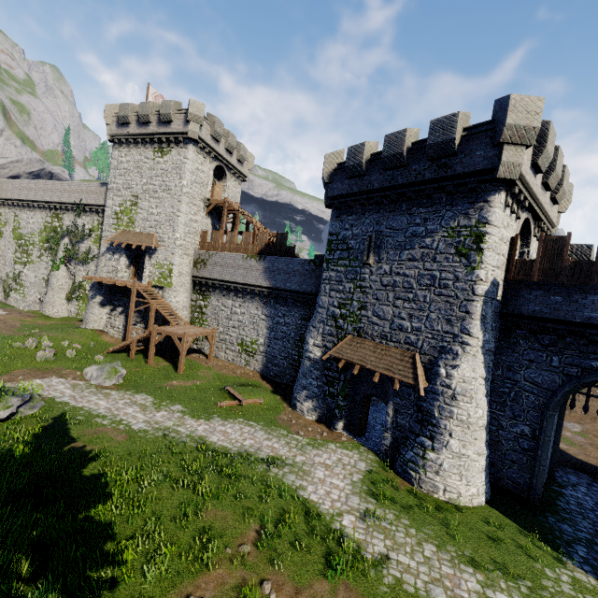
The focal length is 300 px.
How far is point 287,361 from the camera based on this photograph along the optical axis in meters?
24.2

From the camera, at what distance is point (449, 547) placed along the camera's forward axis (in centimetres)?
1040

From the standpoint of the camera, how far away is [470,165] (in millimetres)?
13328

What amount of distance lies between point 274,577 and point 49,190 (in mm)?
46877

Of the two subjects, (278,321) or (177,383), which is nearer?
(177,383)

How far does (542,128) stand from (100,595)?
22480 mm

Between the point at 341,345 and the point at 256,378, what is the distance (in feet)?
32.7

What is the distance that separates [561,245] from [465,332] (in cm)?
561

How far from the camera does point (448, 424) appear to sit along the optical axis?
1318 cm

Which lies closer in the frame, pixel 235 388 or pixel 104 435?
pixel 104 435

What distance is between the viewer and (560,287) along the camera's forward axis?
43.5 feet

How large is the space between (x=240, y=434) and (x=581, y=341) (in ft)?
54.3

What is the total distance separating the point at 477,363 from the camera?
1312 centimetres

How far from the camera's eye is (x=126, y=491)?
424 inches

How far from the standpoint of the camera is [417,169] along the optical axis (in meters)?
15.2

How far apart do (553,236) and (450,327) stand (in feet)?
19.6

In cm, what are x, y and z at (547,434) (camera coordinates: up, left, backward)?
(-604, -1110, -1338)

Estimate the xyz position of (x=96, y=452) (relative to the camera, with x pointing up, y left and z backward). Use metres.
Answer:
(-6.44, 8.48, -12.53)

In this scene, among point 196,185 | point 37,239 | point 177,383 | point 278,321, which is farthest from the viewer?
point 37,239

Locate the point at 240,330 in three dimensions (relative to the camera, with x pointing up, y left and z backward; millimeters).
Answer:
(-2835, 5289, -27078)

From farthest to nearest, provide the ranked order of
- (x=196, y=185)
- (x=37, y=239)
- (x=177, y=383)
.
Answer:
(x=37, y=239)
(x=196, y=185)
(x=177, y=383)

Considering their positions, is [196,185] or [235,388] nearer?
[235,388]

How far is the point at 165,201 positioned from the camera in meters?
28.6
